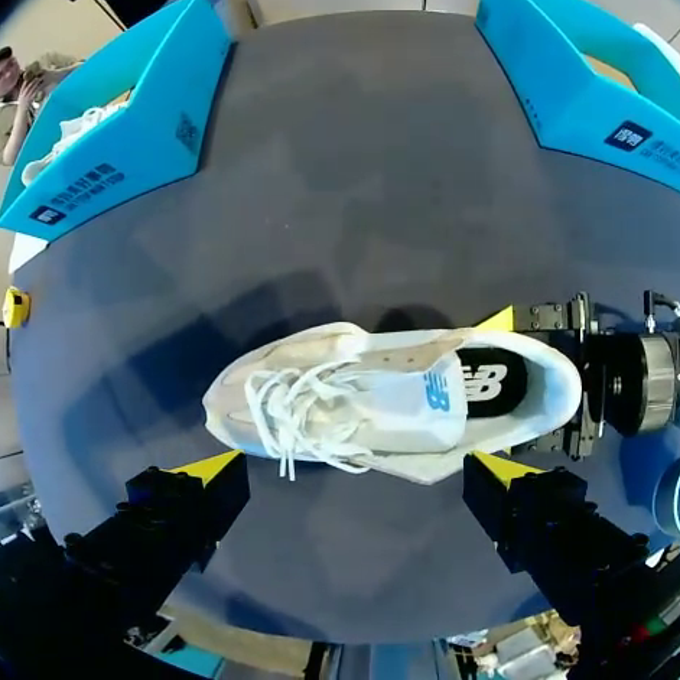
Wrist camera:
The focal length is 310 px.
need width of the shoe seen at (x=352, y=399)
(in centimetres) 8.9
Looking at this photo, is the shoe seen at (x=352, y=399) or the insole seen at (x=494, y=370) farther from where the picture was taken? insole
How far into the scene is the blue shoebox seen at (x=160, y=116), counting from the camera (centimetres)? 19.4
What is the Euclidean distance between the insole seen at (x=494, y=370) and the shoe seen at (x=352, y=399) (centimetres)? 12.0
